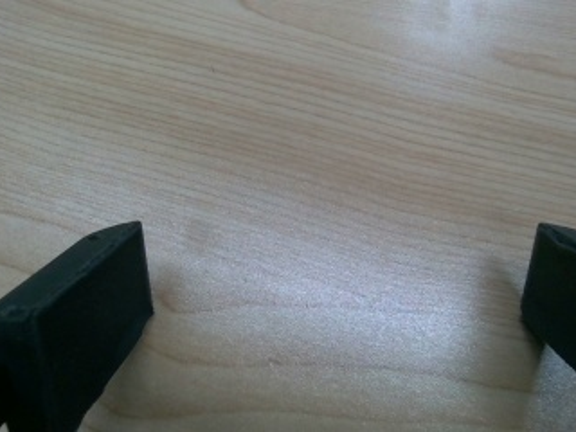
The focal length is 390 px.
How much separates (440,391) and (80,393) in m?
0.07

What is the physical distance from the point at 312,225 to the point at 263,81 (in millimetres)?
53

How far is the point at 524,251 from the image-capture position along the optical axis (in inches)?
4.01

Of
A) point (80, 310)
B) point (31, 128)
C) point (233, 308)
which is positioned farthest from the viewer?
point (31, 128)

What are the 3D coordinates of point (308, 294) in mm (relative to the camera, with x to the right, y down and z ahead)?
(5, 20, 98)

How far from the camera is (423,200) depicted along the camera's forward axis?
0.355 feet

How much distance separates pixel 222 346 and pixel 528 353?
0.07 metres

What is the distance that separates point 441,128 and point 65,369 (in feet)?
0.36

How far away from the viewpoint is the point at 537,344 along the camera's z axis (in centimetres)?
9.2

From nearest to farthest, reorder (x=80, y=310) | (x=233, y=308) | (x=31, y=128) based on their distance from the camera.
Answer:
(x=80, y=310)
(x=233, y=308)
(x=31, y=128)

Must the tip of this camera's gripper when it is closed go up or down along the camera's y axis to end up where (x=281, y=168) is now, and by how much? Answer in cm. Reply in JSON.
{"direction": "up", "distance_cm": 2.0}

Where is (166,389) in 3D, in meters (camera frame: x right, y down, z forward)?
(-0.028, 0.040, 0.090)

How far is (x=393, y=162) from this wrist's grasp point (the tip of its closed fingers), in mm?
29

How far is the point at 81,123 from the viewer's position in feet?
0.40

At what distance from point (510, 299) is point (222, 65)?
0.11m

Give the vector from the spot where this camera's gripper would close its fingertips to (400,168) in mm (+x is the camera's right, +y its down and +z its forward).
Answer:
(20, -20, 1)

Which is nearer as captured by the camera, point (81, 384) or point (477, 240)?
point (81, 384)

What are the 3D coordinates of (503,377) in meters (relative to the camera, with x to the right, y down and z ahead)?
(0.050, 0.038, 0.089)

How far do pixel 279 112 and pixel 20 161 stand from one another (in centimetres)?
7.8

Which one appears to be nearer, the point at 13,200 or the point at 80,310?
the point at 80,310

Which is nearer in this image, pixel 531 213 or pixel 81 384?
pixel 81 384

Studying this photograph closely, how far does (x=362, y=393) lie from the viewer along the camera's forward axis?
0.09m

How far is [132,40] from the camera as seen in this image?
136 millimetres

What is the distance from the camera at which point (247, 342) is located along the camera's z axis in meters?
0.09

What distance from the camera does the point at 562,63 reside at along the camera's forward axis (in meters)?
0.13

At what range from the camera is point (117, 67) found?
5.16 inches

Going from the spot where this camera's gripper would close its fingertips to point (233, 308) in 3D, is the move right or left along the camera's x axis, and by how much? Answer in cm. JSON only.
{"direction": "left", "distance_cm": 2.6}
